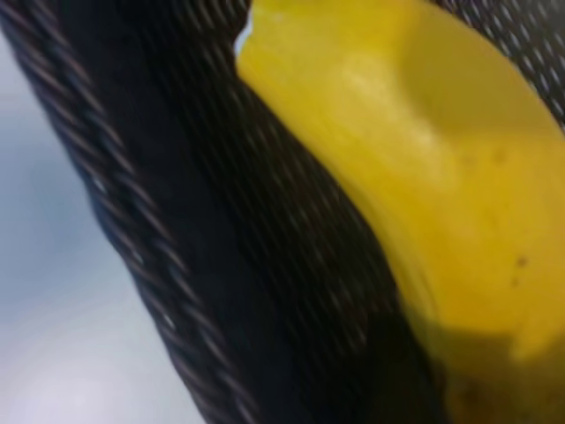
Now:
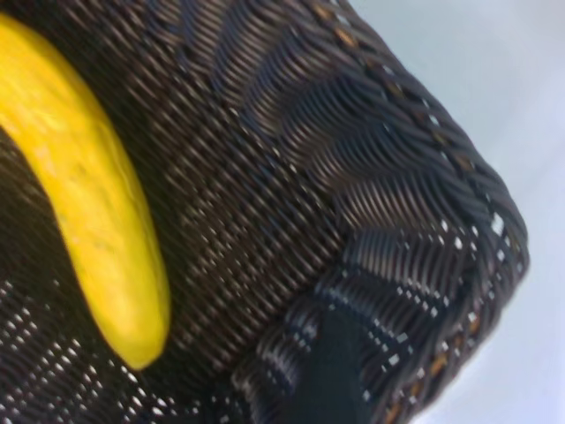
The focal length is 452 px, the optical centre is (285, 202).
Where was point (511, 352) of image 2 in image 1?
out of view
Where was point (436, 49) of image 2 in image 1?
out of view
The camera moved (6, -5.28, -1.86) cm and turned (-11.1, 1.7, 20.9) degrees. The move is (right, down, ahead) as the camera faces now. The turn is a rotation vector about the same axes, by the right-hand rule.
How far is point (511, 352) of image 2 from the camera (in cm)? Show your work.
Match in image 1: out of view, so can't triangulate
Depth ≈ 28.6 cm
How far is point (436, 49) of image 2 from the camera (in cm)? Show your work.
Match in image 1: out of view, so can't triangulate
Depth ≈ 27.8 cm
